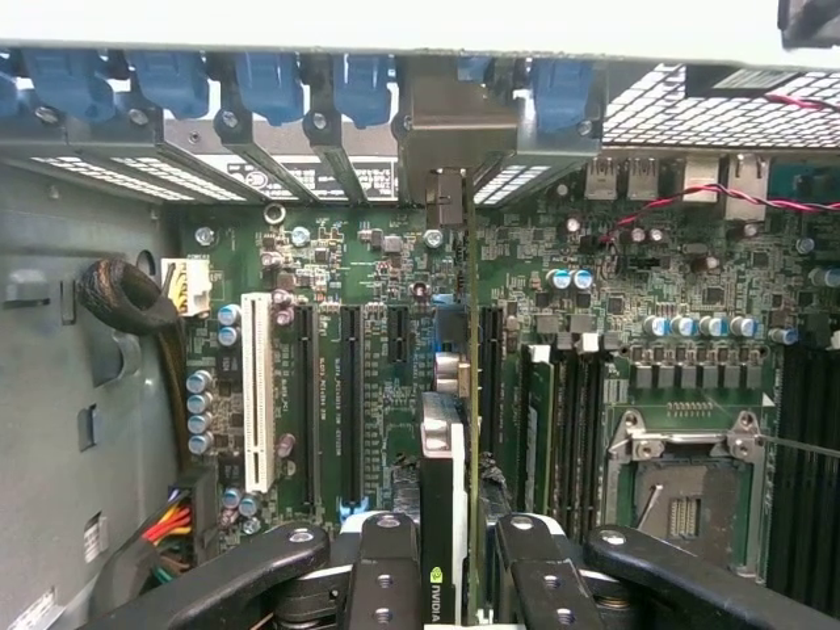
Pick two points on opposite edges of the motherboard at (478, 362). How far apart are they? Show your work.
Real span ≈ 27.1 cm
Edges: (190, 346), (778, 379)
Span in pixels = sqrt((778 - 190)^2 + (379 - 346)^2) = 589 px
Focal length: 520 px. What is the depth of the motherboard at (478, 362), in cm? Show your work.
Depth = focal length * real span / span in pixels = 520 * 27.1 / 589 = 23.9 cm
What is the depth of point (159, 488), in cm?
22.0
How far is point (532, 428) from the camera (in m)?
0.222
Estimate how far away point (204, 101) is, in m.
0.110
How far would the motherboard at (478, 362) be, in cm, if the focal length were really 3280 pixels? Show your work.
Depth = focal length * real span / span in pixels = 3280 * 27.1 / 589 = 150.9 cm
